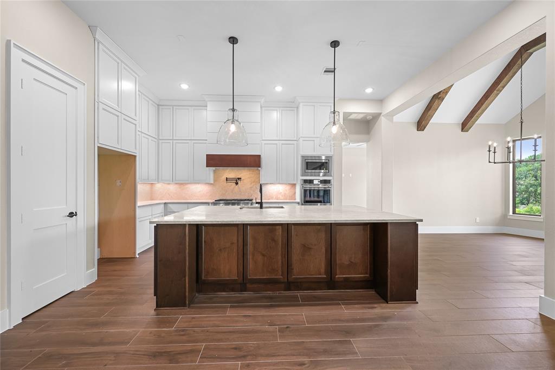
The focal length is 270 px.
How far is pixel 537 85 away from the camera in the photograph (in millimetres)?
5855

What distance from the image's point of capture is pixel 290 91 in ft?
17.7

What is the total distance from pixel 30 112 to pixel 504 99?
8384 mm

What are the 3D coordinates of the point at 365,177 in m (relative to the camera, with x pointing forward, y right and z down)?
(9.27, 2.97, -0.27)

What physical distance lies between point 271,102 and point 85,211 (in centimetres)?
414

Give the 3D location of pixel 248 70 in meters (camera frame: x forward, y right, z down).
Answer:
(4.38, -0.46, -1.84)

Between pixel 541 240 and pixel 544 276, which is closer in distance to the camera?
pixel 544 276

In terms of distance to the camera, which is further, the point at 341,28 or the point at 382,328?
the point at 341,28

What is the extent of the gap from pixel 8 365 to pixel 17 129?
1.75 meters

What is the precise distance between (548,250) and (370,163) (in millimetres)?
4250

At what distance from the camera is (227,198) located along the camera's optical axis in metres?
6.32

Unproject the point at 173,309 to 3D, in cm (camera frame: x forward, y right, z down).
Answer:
(256, -98, 117)

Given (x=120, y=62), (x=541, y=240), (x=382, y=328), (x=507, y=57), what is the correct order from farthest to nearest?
(x=541, y=240)
(x=507, y=57)
(x=120, y=62)
(x=382, y=328)

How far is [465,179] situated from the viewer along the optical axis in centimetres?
696

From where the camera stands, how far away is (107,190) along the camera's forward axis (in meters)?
4.41

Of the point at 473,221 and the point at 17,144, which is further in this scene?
the point at 473,221

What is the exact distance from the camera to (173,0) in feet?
9.02

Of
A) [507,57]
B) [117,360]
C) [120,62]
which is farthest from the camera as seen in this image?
[507,57]

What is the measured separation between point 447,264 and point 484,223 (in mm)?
3955

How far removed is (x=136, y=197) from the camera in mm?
4469

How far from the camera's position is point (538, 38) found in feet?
13.4

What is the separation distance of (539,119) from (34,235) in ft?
29.6

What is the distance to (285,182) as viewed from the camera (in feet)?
19.8
